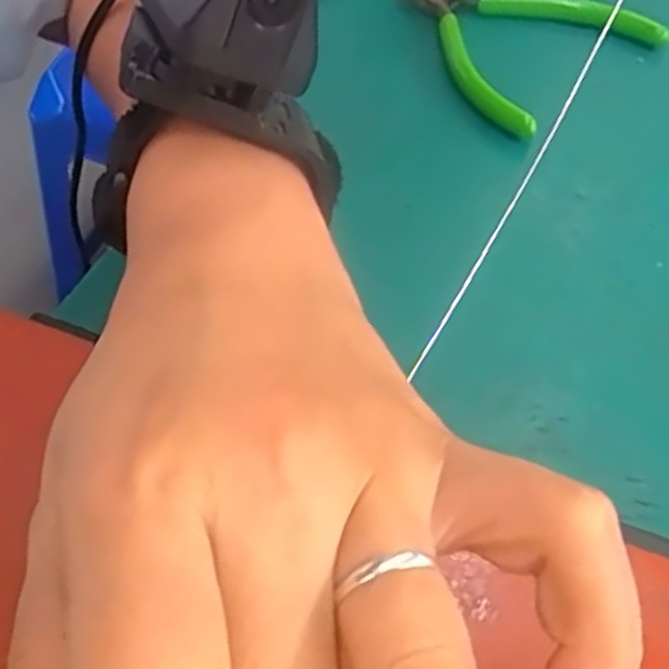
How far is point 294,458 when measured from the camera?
12.4 centimetres

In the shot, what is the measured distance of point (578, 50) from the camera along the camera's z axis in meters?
0.37

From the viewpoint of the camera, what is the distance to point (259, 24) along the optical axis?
6.86 inches

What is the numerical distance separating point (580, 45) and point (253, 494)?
1.062 ft

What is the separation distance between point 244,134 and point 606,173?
0.17 meters

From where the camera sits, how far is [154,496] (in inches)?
4.60

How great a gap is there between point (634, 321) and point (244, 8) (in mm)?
172

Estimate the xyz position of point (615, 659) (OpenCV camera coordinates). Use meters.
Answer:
(0.041, 0.047, 0.119)

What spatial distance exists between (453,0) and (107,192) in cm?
22.8

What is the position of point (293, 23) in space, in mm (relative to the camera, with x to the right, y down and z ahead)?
(-9, -68, 176)

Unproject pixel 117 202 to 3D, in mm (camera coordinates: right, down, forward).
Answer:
(-58, -35, 213)

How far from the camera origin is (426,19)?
0.38 m

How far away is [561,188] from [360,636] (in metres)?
0.23

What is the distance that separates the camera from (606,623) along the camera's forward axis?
119 millimetres

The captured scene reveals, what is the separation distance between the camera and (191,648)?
0.10 metres

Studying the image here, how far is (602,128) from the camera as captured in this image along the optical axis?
1.084ft

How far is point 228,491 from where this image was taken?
11.9 cm
